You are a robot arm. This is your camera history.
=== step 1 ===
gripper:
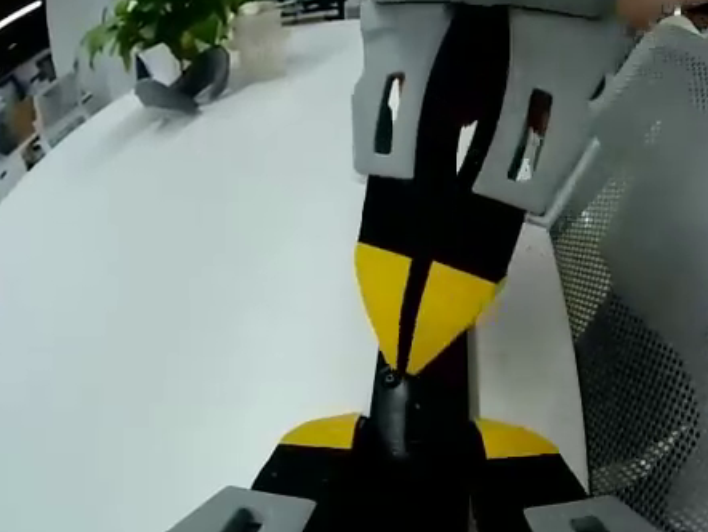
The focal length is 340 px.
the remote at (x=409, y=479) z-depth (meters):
0.095
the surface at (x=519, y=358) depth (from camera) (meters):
0.134
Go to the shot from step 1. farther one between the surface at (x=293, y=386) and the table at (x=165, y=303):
table at (x=165, y=303)
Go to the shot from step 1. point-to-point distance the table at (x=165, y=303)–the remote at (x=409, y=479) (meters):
0.169
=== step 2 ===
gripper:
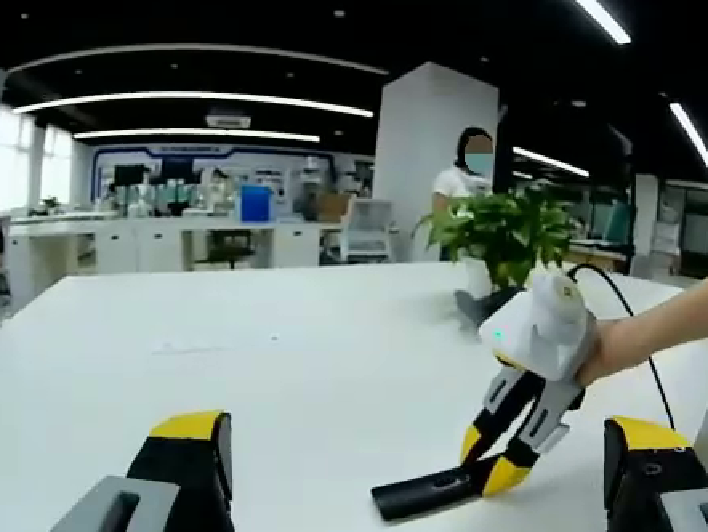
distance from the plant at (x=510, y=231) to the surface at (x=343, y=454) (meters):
0.548
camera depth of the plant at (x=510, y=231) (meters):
0.650
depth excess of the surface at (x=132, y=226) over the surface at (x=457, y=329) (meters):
1.586
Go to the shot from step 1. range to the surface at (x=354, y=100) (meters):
0.101
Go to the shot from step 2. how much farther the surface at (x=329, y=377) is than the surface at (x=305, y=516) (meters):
0.246
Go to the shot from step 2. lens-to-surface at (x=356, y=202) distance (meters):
2.765
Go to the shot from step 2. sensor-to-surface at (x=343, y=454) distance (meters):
0.316
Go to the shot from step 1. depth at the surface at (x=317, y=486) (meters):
0.067
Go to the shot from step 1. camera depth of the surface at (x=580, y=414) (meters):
0.110
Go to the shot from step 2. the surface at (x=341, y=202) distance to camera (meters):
3.193
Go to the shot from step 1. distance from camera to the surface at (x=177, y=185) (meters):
0.288
